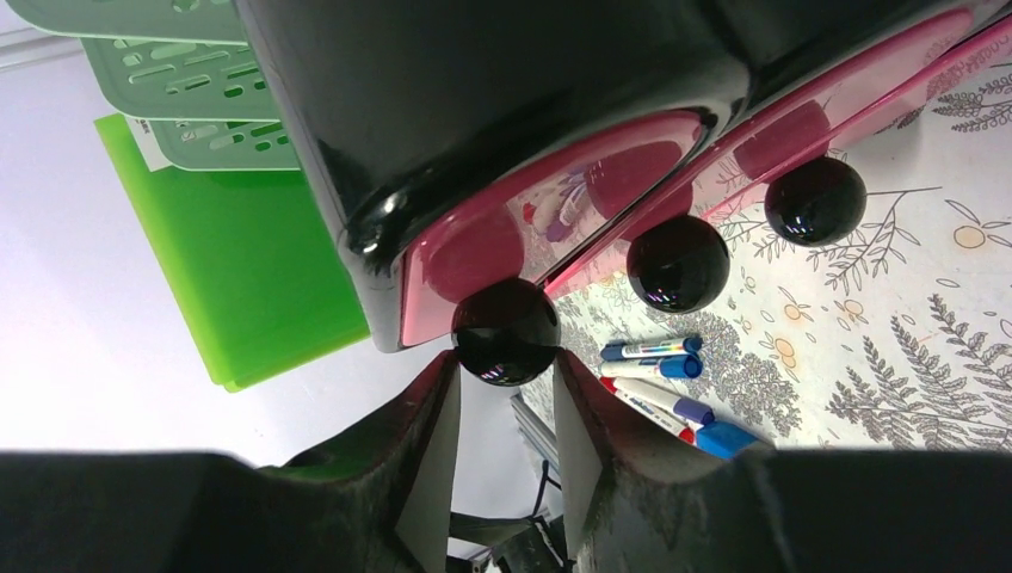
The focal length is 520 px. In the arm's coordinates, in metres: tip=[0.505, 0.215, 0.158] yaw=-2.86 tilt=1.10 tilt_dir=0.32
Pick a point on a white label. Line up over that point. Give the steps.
White label: pixel (156, 160)
Spot straight below the gripper: (779, 233)
Error right in the picture ≈ -0.366 m
Error up in the picture ≈ -0.129 m (as if seen from straight overhead; perspective puts the point's pixel above the landing spot)
Picture right, in the arm's axes = (cos(yaw), sin(yaw)) = (cos(-2.86), sin(-2.86)) = (-0.961, -0.278)
Picture up, in the arm's axes = (-sin(yaw), cos(yaw)) = (0.278, -0.961)
Move = error right × picture right + error up × picture up = -0.366 × (-0.961, -0.278) + (-0.129) × (0.278, -0.961) = (0.316, 0.226) m
New position = tip + move = (0.505, 0.215) + (0.316, 0.226) = (0.821, 0.441) m
Distance to move = √(0.316² + 0.226²) = 0.388 m
Lined up already (within 0.02 m)? 0.388 ≥ 0.02, so no
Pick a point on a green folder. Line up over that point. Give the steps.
Green folder: pixel (258, 279)
Spot straight below the gripper: (779, 233)
Error right in the picture ≈ -0.283 m
Error up in the picture ≈ -0.212 m
Picture right, in the arm's axes = (cos(yaw), sin(yaw)) = (cos(-2.86), sin(-2.86)) = (-0.961, -0.278)
Picture up, in the arm's axes = (-sin(yaw), cos(yaw)) = (0.278, -0.961)
Move = error right × picture right + error up × picture up = -0.283 × (-0.961, -0.278) + (-0.212) × (0.278, -0.961) = (0.213, 0.282) m
New position = tip + move = (0.505, 0.215) + (0.213, 0.282) = (0.718, 0.497) m
Distance to move = √(0.213² + 0.282²) = 0.353 m
Lined up already (within 0.02 m)? 0.353 ≥ 0.02, so no
